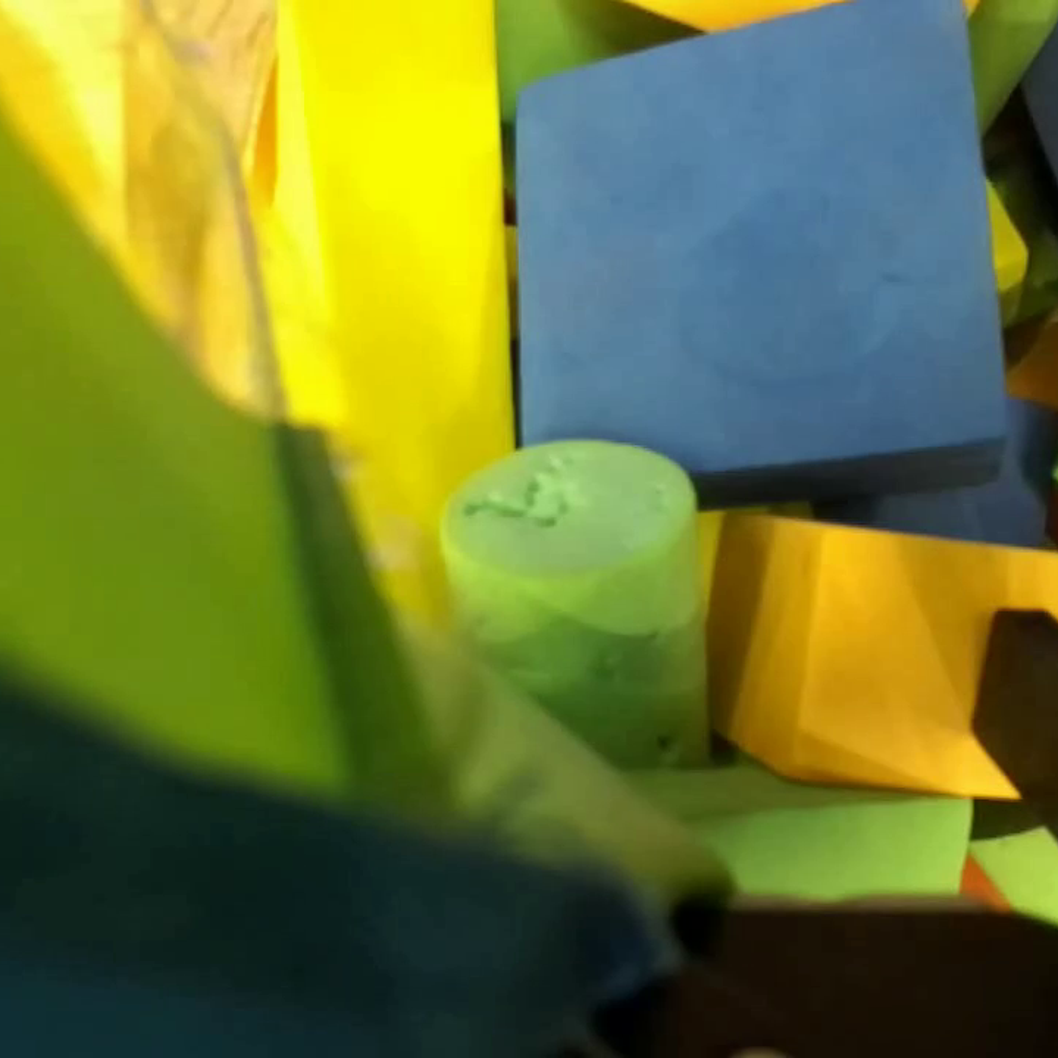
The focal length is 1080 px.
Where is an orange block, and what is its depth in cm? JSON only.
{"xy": [875, 648], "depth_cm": 16.1}
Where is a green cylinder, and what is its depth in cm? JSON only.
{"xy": [582, 603], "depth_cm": 15.4}
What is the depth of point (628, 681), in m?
0.16
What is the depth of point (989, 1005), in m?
0.08
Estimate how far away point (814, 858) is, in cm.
15.4
